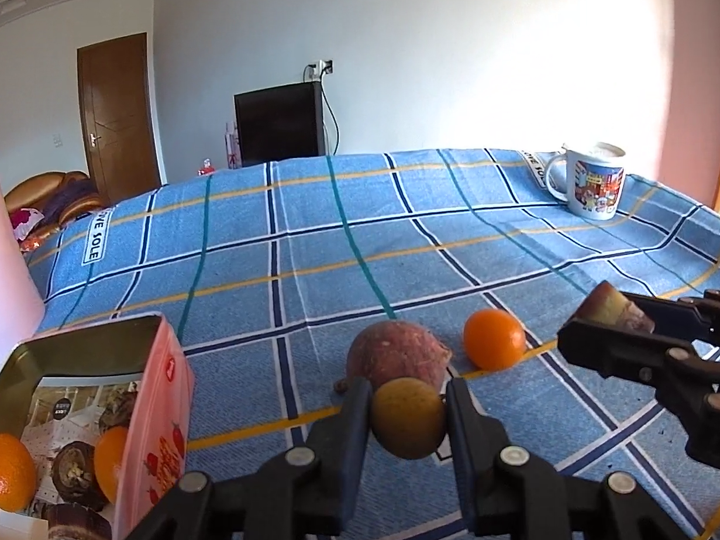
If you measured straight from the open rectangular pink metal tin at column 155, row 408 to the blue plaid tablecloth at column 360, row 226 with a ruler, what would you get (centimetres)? roughly 28.7 centimetres
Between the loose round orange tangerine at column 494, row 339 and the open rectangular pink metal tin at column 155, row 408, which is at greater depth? The loose round orange tangerine lies farther out.
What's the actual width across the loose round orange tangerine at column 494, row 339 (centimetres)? Close to 3.7 centimetres.
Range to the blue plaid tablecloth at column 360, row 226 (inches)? The camera is 14.8 inches from the blue plaid tablecloth at column 360, row 226.
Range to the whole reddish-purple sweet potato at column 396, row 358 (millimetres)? 154 millimetres or so.
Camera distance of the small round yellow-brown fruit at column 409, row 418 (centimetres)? Roughly 10.5 centimetres from the viewpoint.
